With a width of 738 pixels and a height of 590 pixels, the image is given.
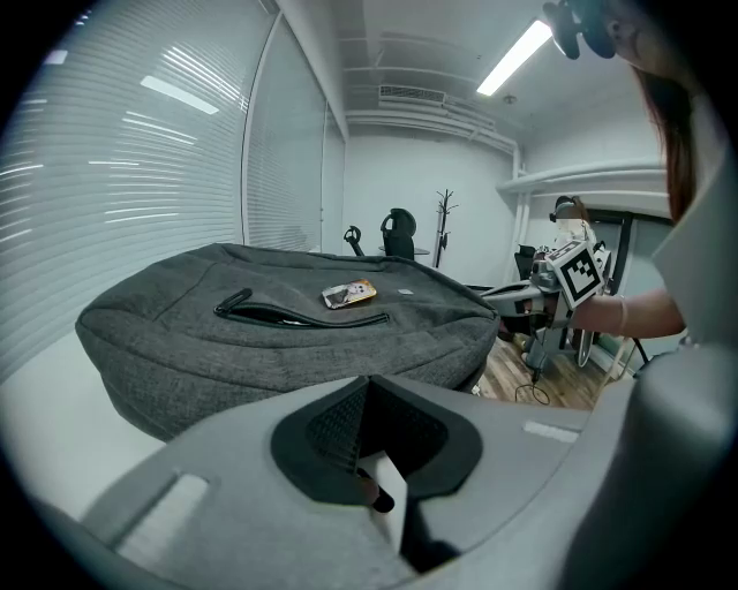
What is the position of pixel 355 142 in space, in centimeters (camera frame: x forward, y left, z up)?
(225.8, 18.0, 241.9)

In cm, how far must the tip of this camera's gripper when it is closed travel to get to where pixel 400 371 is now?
2.5

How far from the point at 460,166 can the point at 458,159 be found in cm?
12.5

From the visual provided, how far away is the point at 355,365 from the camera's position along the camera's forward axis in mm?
126

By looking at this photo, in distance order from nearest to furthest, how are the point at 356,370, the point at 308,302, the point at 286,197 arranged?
1. the point at 356,370
2. the point at 308,302
3. the point at 286,197

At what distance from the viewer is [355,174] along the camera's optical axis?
2444 millimetres

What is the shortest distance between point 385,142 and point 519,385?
11.609 ft

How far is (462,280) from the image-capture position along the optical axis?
3.031 meters

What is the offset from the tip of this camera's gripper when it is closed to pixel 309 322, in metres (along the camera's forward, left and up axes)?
(0.048, 0.062, 0.027)

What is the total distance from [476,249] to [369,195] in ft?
6.932

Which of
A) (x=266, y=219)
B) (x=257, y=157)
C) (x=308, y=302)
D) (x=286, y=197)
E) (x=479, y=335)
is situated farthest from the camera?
(x=286, y=197)

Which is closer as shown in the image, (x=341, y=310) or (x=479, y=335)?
(x=479, y=335)

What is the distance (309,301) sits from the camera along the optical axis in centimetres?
21.0

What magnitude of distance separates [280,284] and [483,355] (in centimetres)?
25.0

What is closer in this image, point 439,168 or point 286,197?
point 286,197

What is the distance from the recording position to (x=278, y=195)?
0.865 meters

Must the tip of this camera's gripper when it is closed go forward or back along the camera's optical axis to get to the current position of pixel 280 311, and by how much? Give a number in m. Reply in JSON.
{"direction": "forward", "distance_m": 0.038}

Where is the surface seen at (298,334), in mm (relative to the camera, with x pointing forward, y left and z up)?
(139, 58, -34)

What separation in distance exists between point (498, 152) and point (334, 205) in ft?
10.227

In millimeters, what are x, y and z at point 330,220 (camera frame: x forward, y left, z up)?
(1934, 429, 859)

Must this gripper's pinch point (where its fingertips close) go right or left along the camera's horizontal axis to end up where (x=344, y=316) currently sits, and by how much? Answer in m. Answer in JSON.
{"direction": "left", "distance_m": 0.033}

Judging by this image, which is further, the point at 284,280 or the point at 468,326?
the point at 284,280

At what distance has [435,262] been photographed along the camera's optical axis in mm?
2919

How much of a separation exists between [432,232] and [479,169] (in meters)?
1.438

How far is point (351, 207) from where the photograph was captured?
2.626 metres

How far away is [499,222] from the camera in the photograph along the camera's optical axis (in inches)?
103.43

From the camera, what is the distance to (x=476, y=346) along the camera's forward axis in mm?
133
